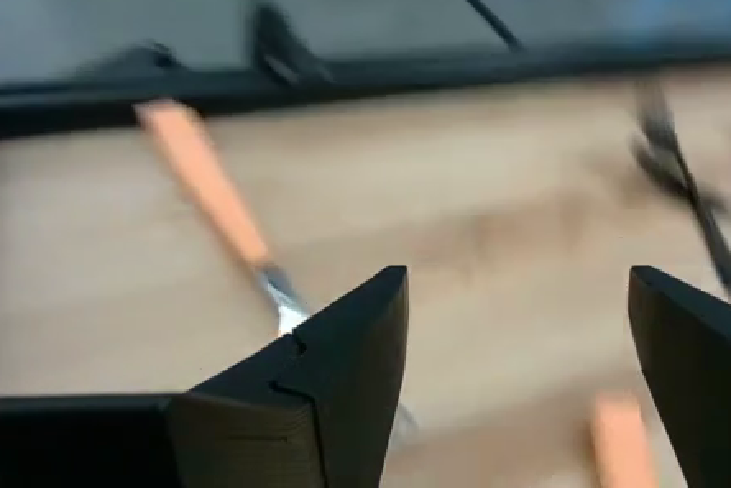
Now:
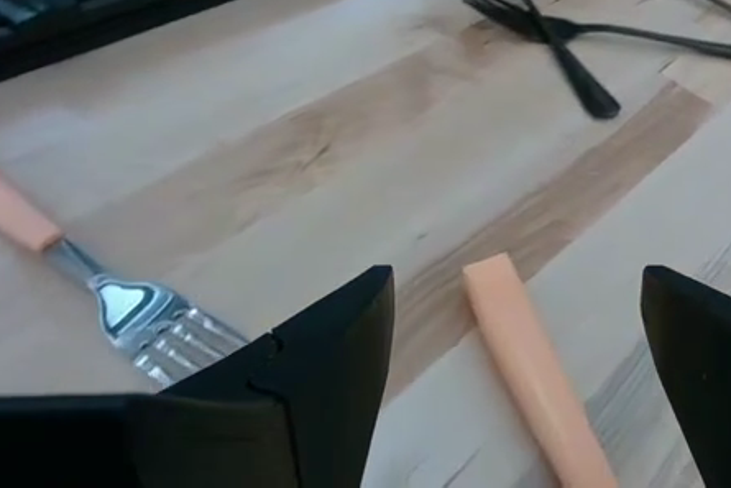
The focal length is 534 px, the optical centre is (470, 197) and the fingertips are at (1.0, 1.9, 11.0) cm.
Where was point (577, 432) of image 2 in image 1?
out of view
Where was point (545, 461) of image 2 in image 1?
out of view
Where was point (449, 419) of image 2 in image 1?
out of view
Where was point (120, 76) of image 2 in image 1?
[342, 138]
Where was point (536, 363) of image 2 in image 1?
out of view
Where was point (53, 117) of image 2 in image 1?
[288, 156]
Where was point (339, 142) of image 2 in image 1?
[499, 252]
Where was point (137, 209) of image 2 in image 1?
[331, 253]
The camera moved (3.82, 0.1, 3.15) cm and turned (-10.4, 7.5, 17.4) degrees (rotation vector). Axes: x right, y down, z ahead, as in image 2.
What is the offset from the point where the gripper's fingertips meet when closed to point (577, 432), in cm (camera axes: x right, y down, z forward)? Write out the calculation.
Match in image 1: out of view, so can't triangulate
Depth ≈ 16.3 cm
Right of the camera = (x - centre x) × depth / focal length = (577 - 470) × 16.3 / 534 = 3.3 cm
Down from the camera = (y - centre y) × depth / focal length = (432 - 197) × 16.3 / 534 = 7.2 cm
Offset = (right, down, depth) - fingertips = (3.3, 7.2, 16.3) - (1.0, 1.9, 11.0) = (2.3, 5.3, 5.3) cm
Would the fingertips close on that exact spot? no
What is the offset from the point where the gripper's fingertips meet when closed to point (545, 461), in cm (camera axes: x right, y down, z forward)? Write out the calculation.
Match in image 1: out of view, so can't triangulate
Depth ≈ 16.3 cm
Right of the camera = (x - centre x) × depth / focal length = (545 - 470) × 16.3 / 534 = 2.3 cm
Down from the camera = (y - centre y) × depth / focal length = (461 - 197) × 16.3 / 534 = 8.1 cm
Offset = (right, down, depth) - fingertips = (2.3, 8.1, 16.3) - (1.0, 1.9, 11.0) = (1.3, 6.2, 5.3) cm
Would the fingertips close on that exact spot? no
